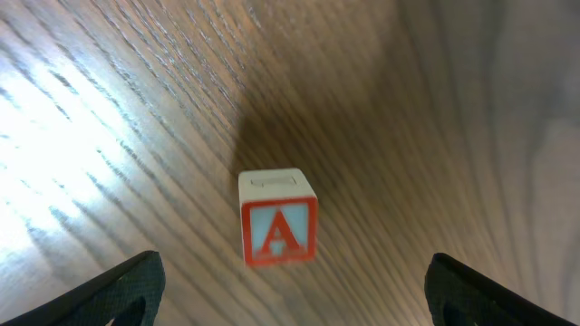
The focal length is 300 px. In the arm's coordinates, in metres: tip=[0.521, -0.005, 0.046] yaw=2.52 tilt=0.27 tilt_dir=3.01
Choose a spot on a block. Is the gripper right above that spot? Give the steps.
Block: pixel (278, 200)
Going straight down, the gripper lands at: (275, 229)
Offset right in the picture ≈ 0.001 m
Offset up in the picture ≈ 0.012 m
Picture right, in the arm's axes = (cos(yaw), sin(yaw)) = (cos(2.52), sin(2.52)) = (-0.813, 0.582)
Picture up, in the arm's axes = (-sin(yaw), cos(yaw)) = (-0.582, -0.813)
Move = offset right × picture right + offset up × picture up = 0.001 × (-0.813, 0.582) + 0.012 × (-0.582, -0.813) = (-0.008, -0.009) m
Target = tip + move = (0.521, -0.005) + (-0.008, -0.009) = (0.513, -0.014) m
Distance to move = √((-0.008)² + (-0.009)²) = 0.012 m
Lined up (within 0.02 m)? 0.012 < 0.02, so yes
